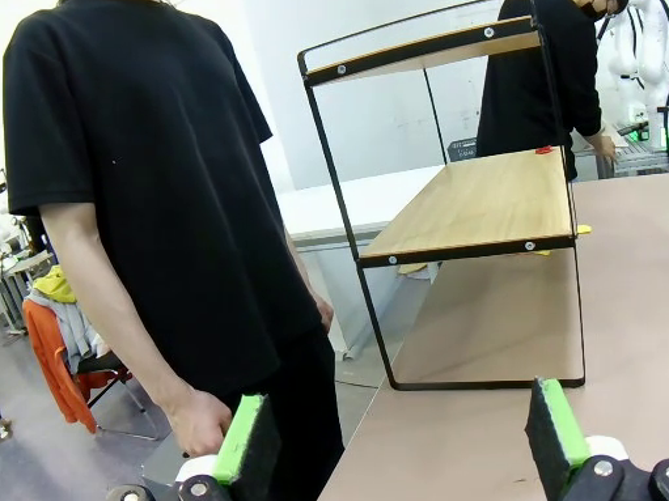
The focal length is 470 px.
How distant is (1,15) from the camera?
14.042 ft

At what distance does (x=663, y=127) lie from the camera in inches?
66.27

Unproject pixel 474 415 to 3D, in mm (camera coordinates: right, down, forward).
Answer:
(133, 158, 423)

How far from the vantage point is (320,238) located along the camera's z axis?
1.344 m

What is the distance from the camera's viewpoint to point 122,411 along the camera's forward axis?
7.593ft

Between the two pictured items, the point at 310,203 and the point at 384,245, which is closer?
the point at 384,245

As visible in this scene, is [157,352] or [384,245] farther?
[157,352]

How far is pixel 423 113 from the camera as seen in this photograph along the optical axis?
145.00 inches

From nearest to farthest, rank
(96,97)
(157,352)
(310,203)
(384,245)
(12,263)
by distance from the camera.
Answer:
(384,245) < (96,97) < (157,352) < (310,203) < (12,263)

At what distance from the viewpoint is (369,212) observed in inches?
49.61

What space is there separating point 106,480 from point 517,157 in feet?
6.801

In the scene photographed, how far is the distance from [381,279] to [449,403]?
198.2cm

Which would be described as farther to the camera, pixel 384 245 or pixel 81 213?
pixel 81 213

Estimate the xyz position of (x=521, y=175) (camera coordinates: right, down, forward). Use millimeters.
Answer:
(241, -97, 576)

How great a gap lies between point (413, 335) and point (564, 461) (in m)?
0.514

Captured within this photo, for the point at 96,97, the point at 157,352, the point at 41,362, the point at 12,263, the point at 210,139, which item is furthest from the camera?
the point at 12,263

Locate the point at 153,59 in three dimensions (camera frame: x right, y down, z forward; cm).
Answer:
(-24.7, -25.8, 57.7)

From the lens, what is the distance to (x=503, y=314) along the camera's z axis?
578 millimetres

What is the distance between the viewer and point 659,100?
66.88 inches

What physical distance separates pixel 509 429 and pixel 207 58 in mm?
648

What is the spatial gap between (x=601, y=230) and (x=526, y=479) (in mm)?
545

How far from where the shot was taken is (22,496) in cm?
174.0

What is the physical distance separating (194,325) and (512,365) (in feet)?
1.327
